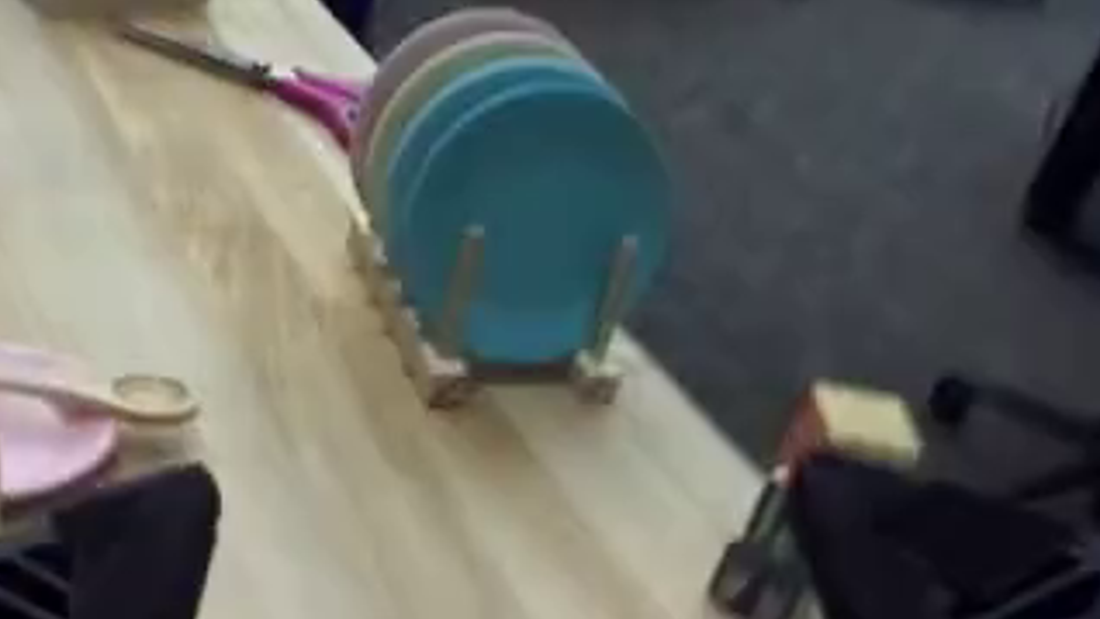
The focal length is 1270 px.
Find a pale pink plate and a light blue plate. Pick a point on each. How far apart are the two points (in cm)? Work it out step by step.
Pale pink plate: at (57, 444), depth ≈ 41.5 cm
Light blue plate: at (541, 171), depth ≈ 47.5 cm
Gap in the image plane ≈ 18.9 cm
Depth gap = 47.5 − 41.5 = 6.0 cm
Total distance = √(gap in the image plane² + depth gap²) = √(18.9² + 6.0²) = 19.8 cm
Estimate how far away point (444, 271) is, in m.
0.484
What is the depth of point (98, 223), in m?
0.545
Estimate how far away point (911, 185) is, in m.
3.257
